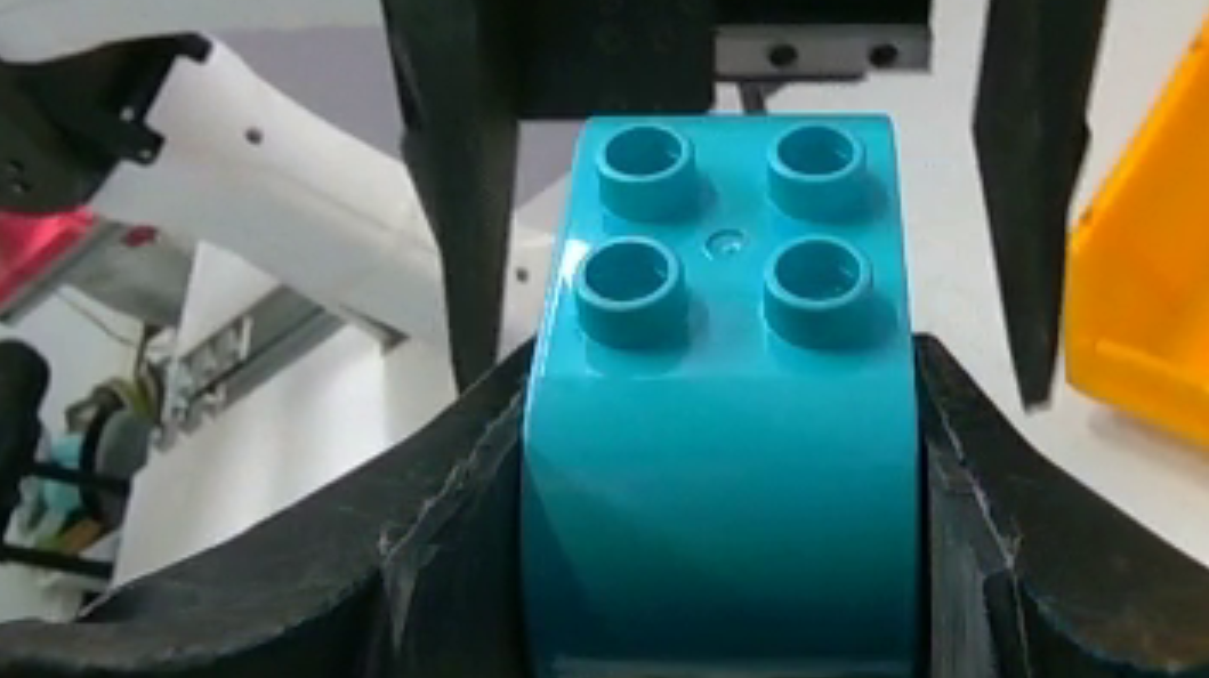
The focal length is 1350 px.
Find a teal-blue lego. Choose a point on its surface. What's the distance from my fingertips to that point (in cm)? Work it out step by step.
Where the fingertips would meet: pixel (743, 352), depth: about 14.9 cm
Teal-blue lego: pixel (720, 532), depth: about 10.4 cm
Forward = object depth - fingertip depth = 10.4 - 14.9 = -4.5 cm
Right of the fingertips: about 0.0 cm
Down from the fingertips: about 0.8 cm
Distance = sqrt(forward^2 + right^2 + down^2) = sqrt((-4.5)^2 + 0.0^2 + 0.8^2) = 4.6 cm
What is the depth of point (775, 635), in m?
0.104
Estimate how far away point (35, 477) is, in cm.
212.3
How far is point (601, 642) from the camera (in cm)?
10.6
